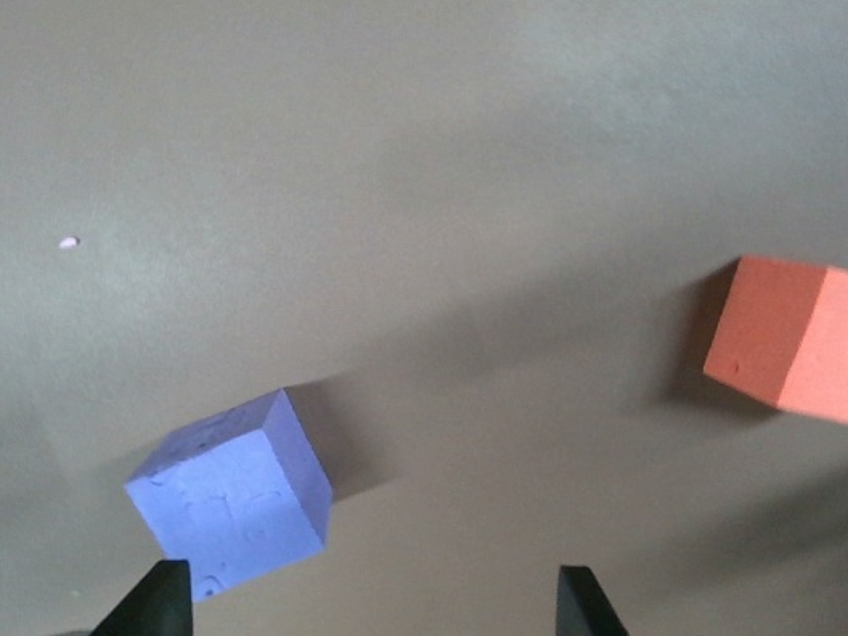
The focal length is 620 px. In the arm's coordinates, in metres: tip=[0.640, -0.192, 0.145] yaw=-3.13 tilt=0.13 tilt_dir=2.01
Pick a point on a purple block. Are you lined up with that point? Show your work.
Purple block: pixel (233, 492)
Spot straight below the gripper: (377, 425)
Error right in the image ≈ -0.058 m
Error up in the image ≈ -0.007 m
Image right, in the arm's axes = (cos(yaw), sin(yaw)) = (cos(-3.13), sin(-3.13)) = (-1.000, -0.012)
Image up, in the arm's axes = (-sin(yaw), cos(yaw)) = (0.012, -1.000)
Move = error right · image right + error up · image up = -0.058 · (-1.000, -0.012) + (-0.007) · (0.012, -1.000) = (0.058, 0.008) m
Goal = tip + move = (0.640, -0.192) + (0.058, 0.008) = (0.698, -0.184) m
Distance to move = √(0.058² + 0.008²) = 0.059 m
Lined up (within 0.02 m)? 0.059 ≥ 0.02, so no
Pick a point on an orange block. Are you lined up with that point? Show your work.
Orange block: pixel (821, 342)
Spot straight below the gripper: (377, 425)
Error right in the image ≈ 0.183 m
Error up in the image ≈ 0.048 m
Image right, in the arm's axes = (cos(yaw), sin(yaw)) = (cos(-3.13), sin(-3.13)) = (-1.000, -0.012)
Image up, in the arm's axes = (-sin(yaw), cos(yaw)) = (0.012, -1.000)
Move = error right · image right + error up · image up = 0.183 · (-1.000, -0.012) + 0.048 · (0.012, -1.000) = (-0.182, -0.050) m
Goal = tip + move = (0.640, -0.192) + (-0.182, -0.050) = (0.458, -0.242) m
Distance to move = √((-0.182)² + (-0.050)²) = 0.189 m
Lined up (within 0.02 m)? 0.189 ≥ 0.02, so no
